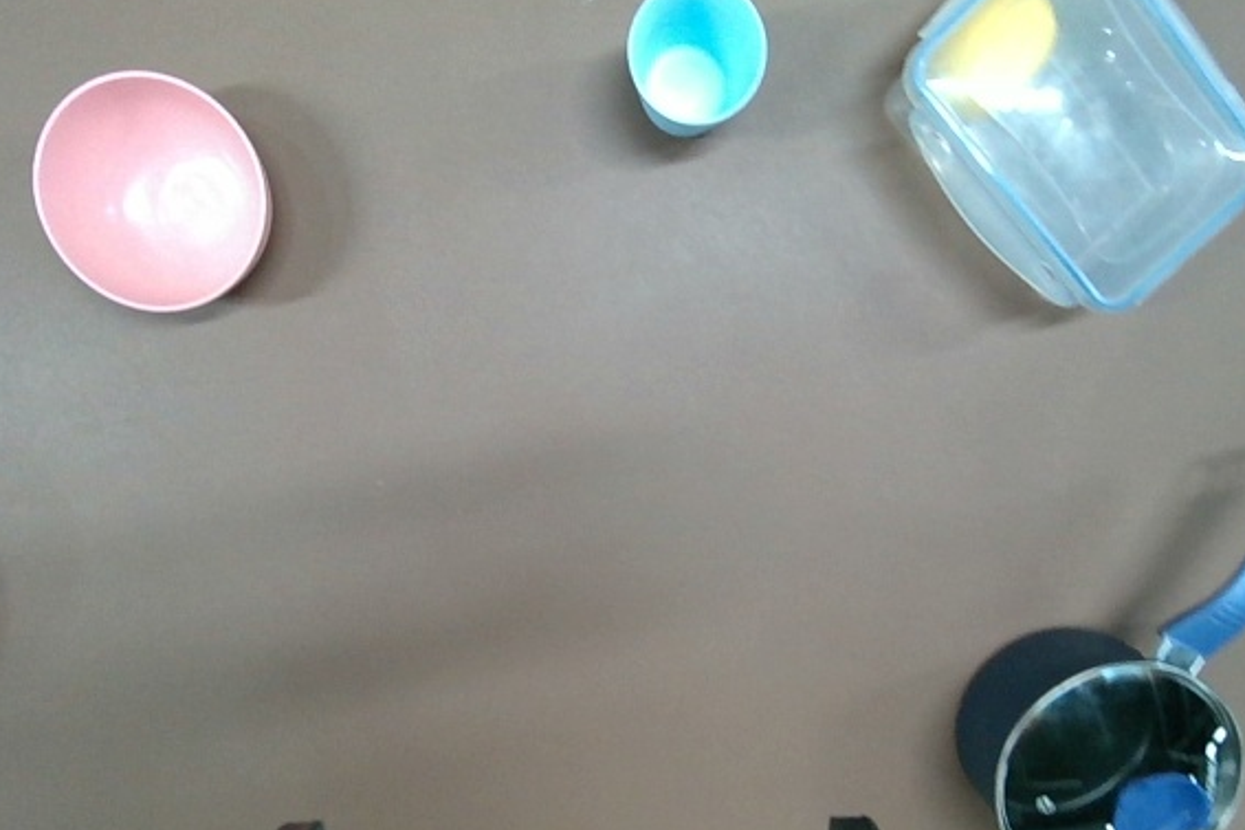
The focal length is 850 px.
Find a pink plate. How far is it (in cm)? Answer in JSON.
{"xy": [152, 197], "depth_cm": 53.5}
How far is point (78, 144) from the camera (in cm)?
50.4
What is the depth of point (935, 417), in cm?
59.7
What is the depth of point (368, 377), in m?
0.58
